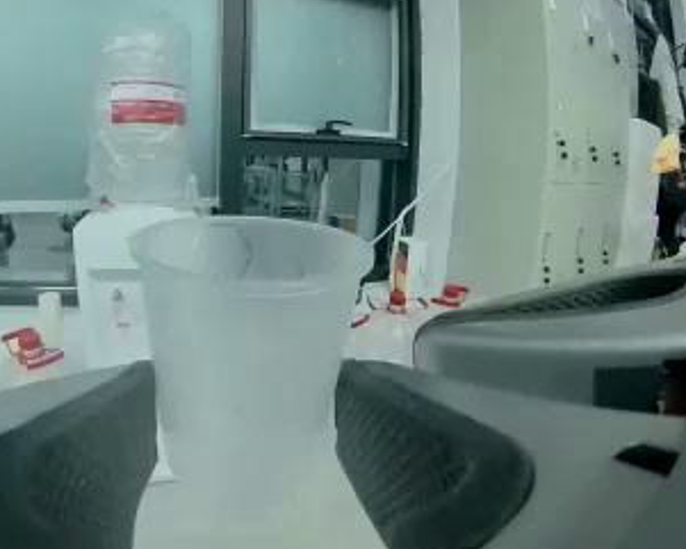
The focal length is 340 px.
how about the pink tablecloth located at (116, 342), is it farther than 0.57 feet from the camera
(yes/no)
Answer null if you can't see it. null
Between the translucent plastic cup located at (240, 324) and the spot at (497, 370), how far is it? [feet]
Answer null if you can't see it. about 0.2 feet
